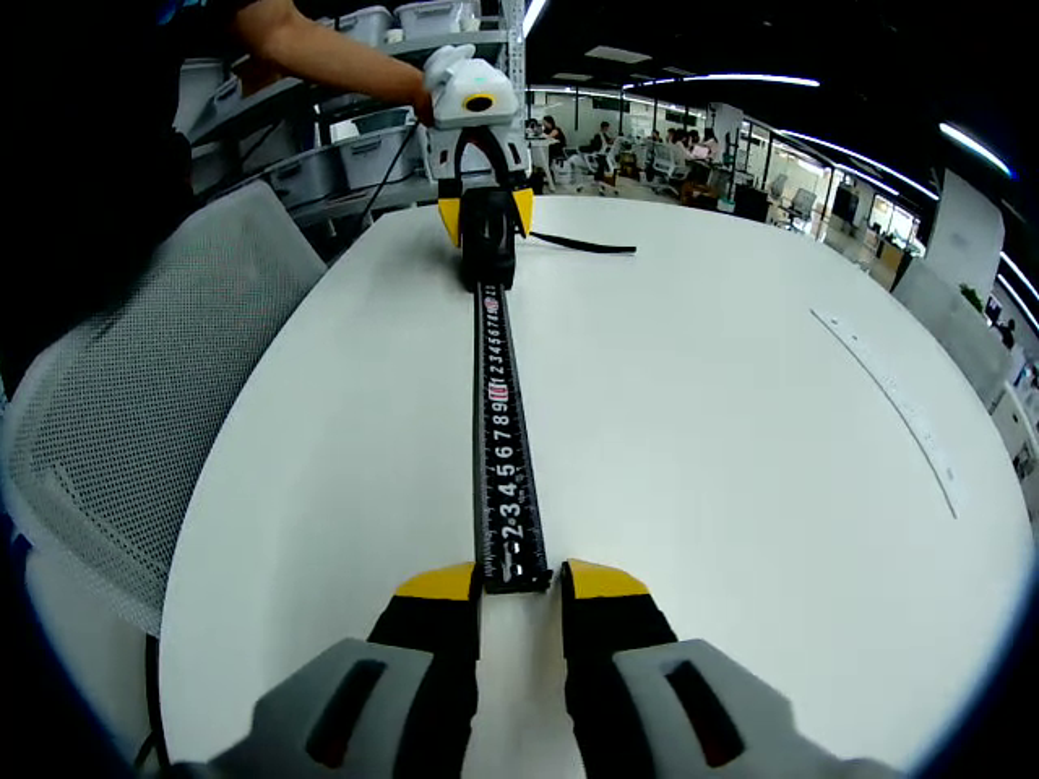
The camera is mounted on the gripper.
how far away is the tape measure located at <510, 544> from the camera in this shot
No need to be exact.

5 in

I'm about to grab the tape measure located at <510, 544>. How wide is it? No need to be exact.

1 in

